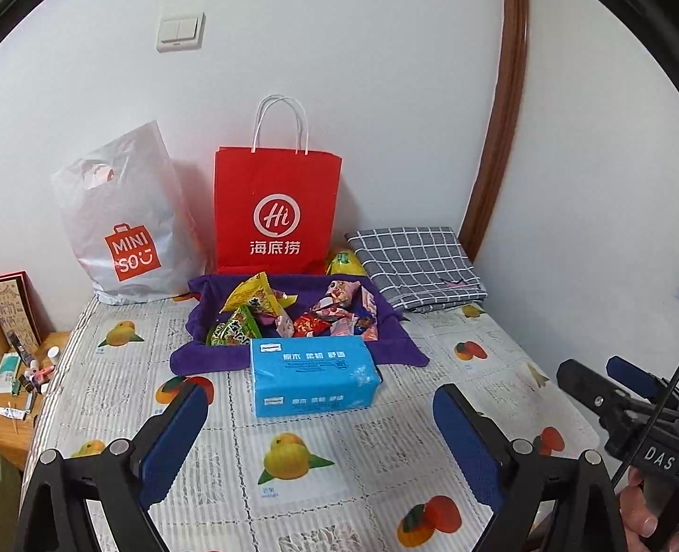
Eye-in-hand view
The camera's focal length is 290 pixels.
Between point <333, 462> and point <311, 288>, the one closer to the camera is point <333, 462>.
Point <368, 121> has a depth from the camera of 577 mm.
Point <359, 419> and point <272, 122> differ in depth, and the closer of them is point <359, 419>.
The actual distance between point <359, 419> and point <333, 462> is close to 75 mm.
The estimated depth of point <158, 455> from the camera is 59 mm.
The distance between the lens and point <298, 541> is 186 mm.
